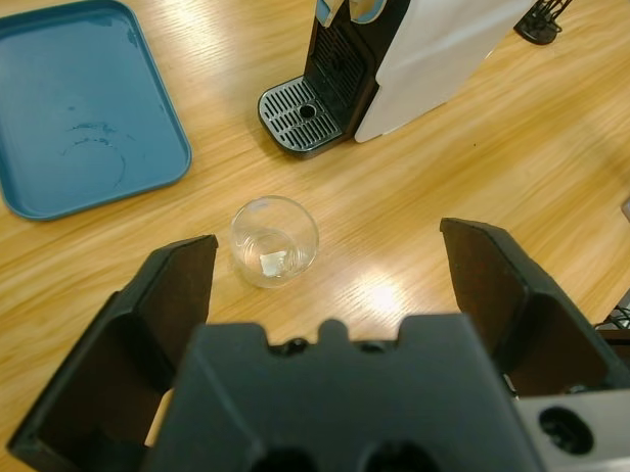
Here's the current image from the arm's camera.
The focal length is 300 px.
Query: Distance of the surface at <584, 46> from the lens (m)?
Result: ~0.563 meters
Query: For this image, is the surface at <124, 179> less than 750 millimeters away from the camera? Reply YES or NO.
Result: YES
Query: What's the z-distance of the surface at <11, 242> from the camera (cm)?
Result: ~27.8 centimeters
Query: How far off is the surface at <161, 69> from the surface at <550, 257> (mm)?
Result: ~545 millimeters
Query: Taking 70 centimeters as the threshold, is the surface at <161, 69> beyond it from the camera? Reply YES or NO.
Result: NO
